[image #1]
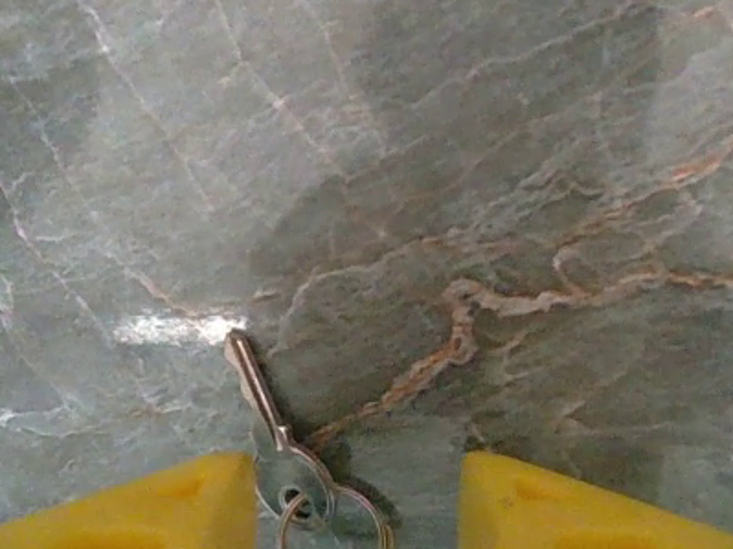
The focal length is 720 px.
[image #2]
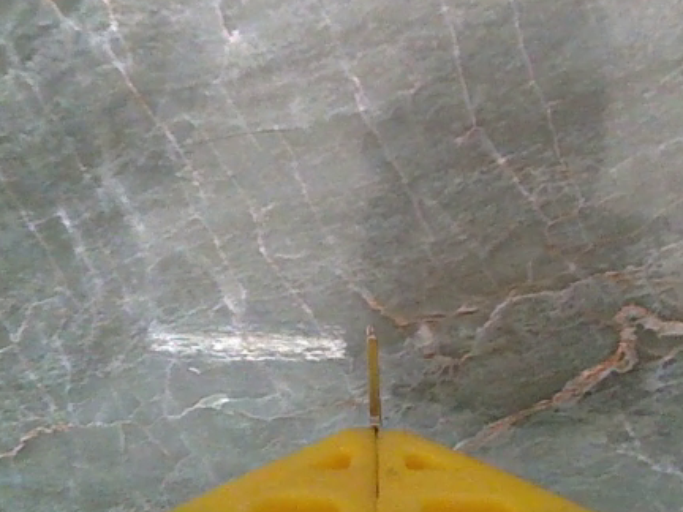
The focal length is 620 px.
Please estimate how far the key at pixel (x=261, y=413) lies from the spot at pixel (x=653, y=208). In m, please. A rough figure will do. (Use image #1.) Best guess: 0.06 meters.
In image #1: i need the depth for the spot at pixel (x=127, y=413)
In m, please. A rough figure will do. I'd estimate 0.11 meters.
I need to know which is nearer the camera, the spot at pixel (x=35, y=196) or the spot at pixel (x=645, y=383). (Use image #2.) Pretty sure it's the spot at pixel (x=645, y=383).
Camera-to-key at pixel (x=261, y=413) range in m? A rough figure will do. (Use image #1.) Depth: 0.10 meters.
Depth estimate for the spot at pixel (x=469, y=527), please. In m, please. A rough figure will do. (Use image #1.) Maybe 0.09 meters.
